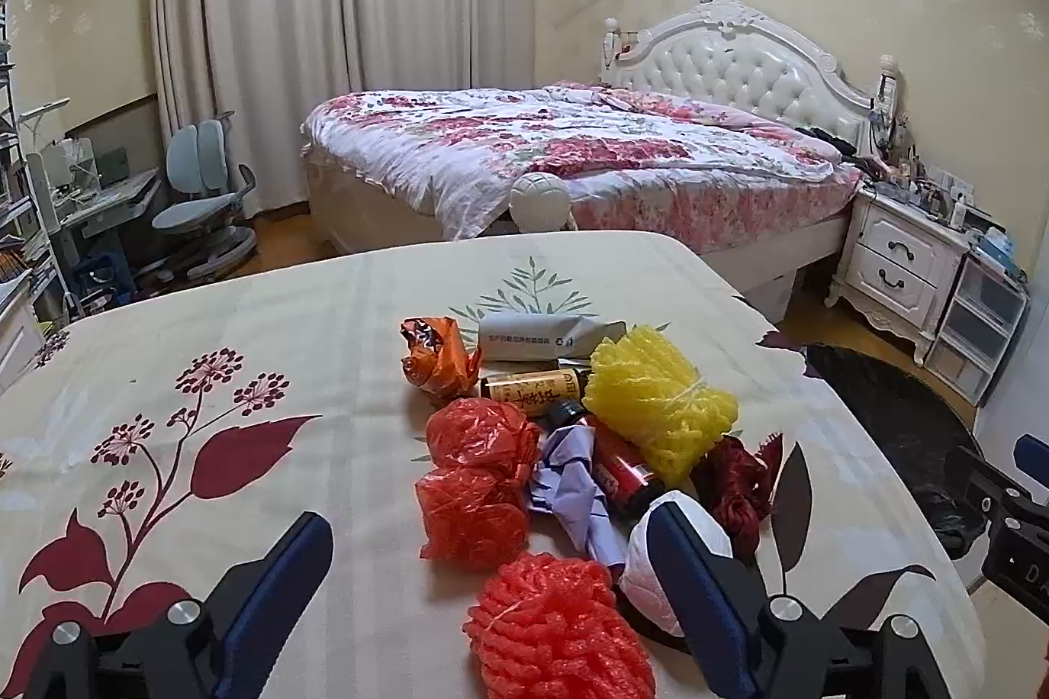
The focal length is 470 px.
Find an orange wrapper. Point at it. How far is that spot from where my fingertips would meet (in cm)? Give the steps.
Where the fingertips would meet: pixel (483, 513), depth ≈ 13.1 cm
Orange wrapper: pixel (436, 365), depth ≈ 24.6 cm
Ahead = object depth - fingertip depth = 24.6 - 13.1 = 11.5 cm
Right of the fingertips ≈ -2.5 cm
Down from the fingertips ≈ -4.8 cm
Distance = √(ahead² + right² + down²) = √(11.5² + (-2.5)² + (-4.8)²) = 12.7 cm
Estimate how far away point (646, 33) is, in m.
2.10
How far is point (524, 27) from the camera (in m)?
2.58
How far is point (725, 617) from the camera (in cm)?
7.1
